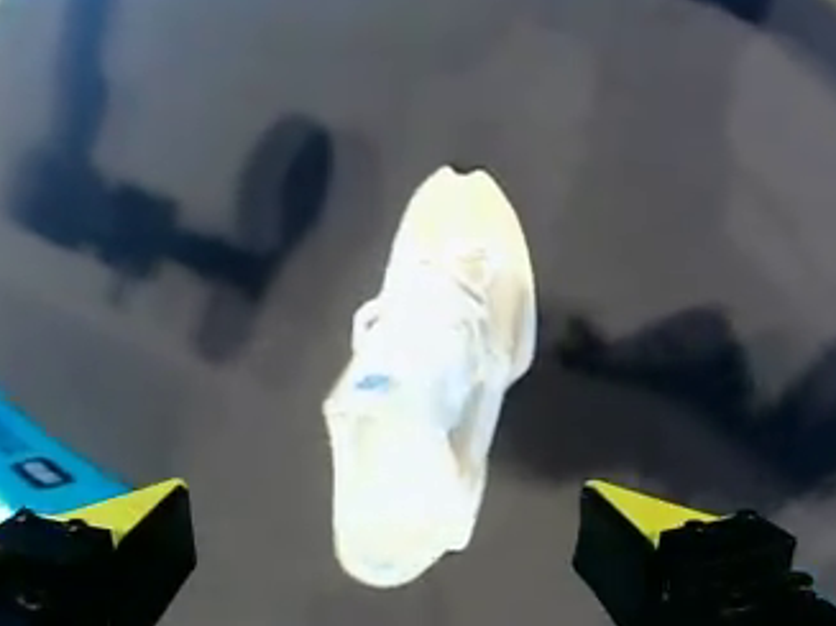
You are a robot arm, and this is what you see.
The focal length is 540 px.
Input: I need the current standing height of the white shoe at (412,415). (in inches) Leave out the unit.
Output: 6.1
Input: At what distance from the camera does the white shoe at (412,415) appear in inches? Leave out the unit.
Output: 10.6
